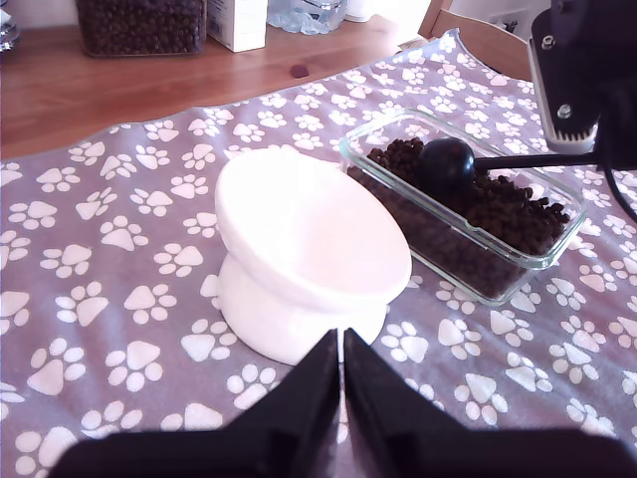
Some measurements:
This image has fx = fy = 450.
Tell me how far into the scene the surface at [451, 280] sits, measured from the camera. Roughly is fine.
I'd say 35 centimetres.

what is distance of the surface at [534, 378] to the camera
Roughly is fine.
Somewhere near 30 centimetres.

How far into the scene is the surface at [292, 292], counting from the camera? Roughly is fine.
23 centimetres.

